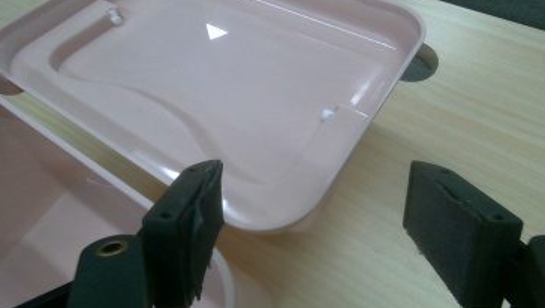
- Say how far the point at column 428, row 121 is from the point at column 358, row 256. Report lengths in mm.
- Approximately 125mm.
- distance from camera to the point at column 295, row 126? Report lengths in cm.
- About 17.9cm.
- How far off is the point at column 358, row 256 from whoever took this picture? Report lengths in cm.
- 22.7cm.
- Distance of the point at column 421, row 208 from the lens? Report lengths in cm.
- Its depth is about 9.0cm.
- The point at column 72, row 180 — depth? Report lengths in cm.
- Roughly 28.2cm.
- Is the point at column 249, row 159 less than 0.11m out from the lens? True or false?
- false
